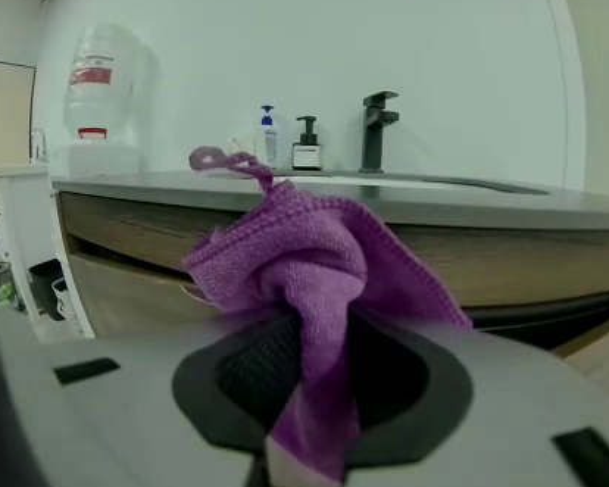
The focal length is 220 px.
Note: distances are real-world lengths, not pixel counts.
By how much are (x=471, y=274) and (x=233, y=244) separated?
0.131 meters

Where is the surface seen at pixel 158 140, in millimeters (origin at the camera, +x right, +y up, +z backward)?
(-556, 354, -694)

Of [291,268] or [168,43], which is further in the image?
[168,43]

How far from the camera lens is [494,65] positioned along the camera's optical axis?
336 mm

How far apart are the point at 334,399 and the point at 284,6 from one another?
826 mm

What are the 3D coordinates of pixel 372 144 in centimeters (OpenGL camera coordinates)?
(15.6, 22.1, -45.6)

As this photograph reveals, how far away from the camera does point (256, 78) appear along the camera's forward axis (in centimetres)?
52.5

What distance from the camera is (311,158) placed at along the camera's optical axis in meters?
0.512

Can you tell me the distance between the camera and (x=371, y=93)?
18.11 inches

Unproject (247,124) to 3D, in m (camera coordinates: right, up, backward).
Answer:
(-0.173, 0.341, -0.580)

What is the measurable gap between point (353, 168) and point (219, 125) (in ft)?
1.429

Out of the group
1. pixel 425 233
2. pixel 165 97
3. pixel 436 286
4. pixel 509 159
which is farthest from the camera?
pixel 165 97

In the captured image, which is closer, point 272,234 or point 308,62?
point 272,234

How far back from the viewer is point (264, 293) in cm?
10.8

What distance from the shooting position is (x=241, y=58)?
513 mm

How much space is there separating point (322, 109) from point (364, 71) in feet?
0.494

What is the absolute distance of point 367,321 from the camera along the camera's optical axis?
0.287 ft

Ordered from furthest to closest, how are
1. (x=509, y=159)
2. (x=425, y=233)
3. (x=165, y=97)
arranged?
1. (x=165, y=97)
2. (x=509, y=159)
3. (x=425, y=233)

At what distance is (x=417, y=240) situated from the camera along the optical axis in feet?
0.375

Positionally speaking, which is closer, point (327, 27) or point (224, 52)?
point (327, 27)

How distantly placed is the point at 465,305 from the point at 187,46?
977mm

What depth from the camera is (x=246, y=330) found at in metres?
0.082

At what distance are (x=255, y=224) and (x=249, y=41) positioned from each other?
718mm
